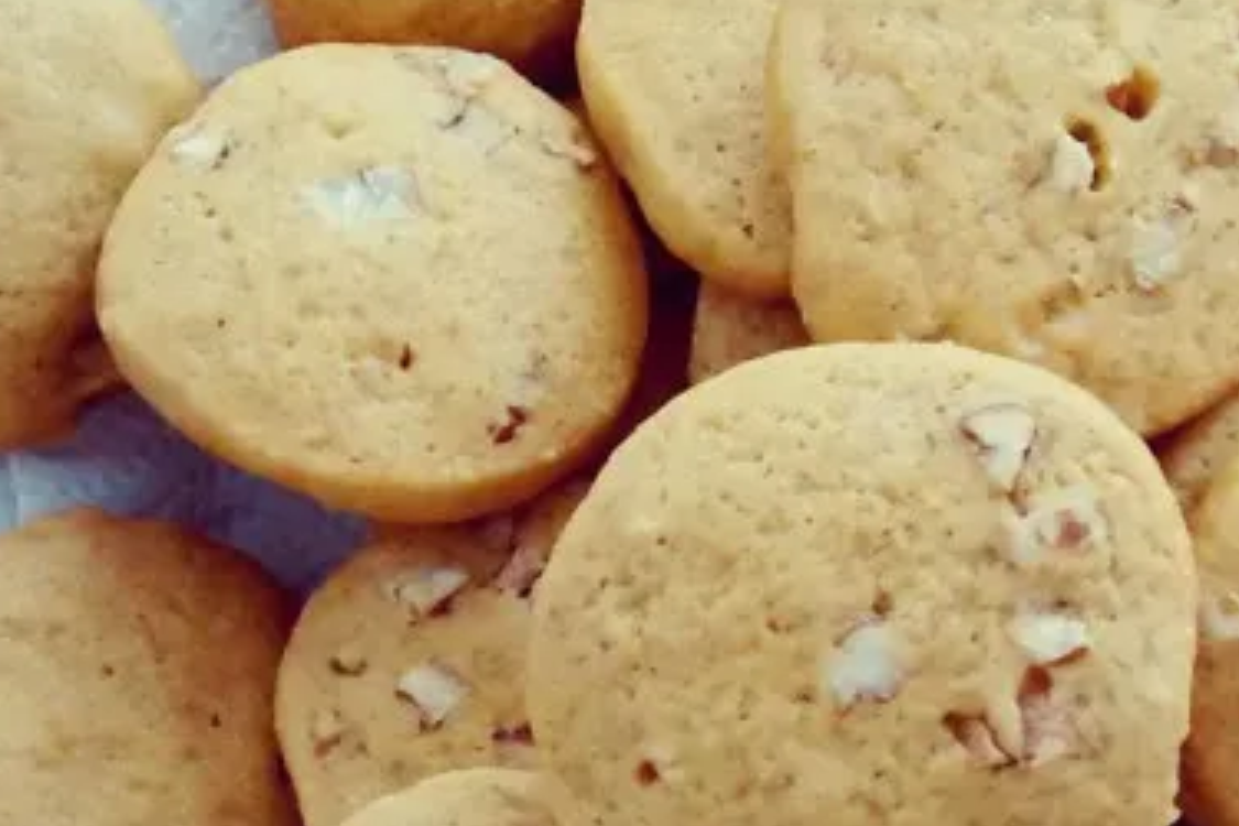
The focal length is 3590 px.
- the cookie seen at <867, 669> camera range: 13.1 inches
